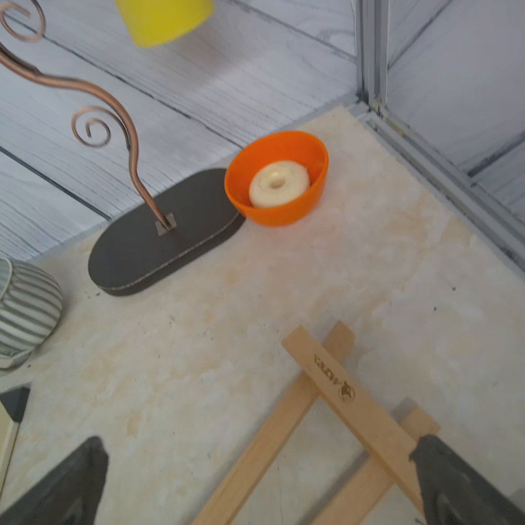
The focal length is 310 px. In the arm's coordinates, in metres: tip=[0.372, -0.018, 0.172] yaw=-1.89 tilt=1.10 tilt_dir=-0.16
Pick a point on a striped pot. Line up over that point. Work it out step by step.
Striped pot: at (4, 306)
Where the gripper would land: (329, 475)
Error right in the image ≈ -0.297 m
Error up in the image ≈ 0.129 m
Image right, in the arm's axes = (cos(yaw), sin(yaw)) = (cos(-1.89), sin(-1.89)) = (-0.314, -0.949)
Image up, in the arm's axes = (-sin(yaw), cos(yaw)) = (0.949, -0.314)
Move = error right · image right + error up · image up = -0.297 · (-0.314, -0.949) + 0.129 · (0.949, -0.314) = (0.216, 0.241) m
Target = tip + move = (0.372, -0.018) + (0.216, 0.241) = (0.588, 0.223) m
Distance to move = √(0.216² + 0.241²) = 0.324 m
Lined up to begin with (within 0.02 m)? 0.324 ≥ 0.02, so no
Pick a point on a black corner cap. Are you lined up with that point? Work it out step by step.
Black corner cap: at (14, 398)
Where the gripper would land: (329, 475)
Error right in the image ≈ -0.317 m
Error up in the image ≈ 0.063 m
Image right, in the arm's axes = (cos(yaw), sin(yaw)) = (cos(-1.89), sin(-1.89)) = (-0.314, -0.949)
Image up, in the arm's axes = (-sin(yaw), cos(yaw)) = (0.949, -0.314)
Move = error right · image right + error up · image up = -0.317 · (-0.314, -0.949) + 0.063 · (0.949, -0.314) = (0.159, 0.281) m
Target = tip + move = (0.372, -0.018) + (0.159, 0.281) = (0.531, 0.263) m
Distance to move = √(0.159² + 0.281²) = 0.323 m
Lined up (within 0.02 m)? 0.323 ≥ 0.02, so no
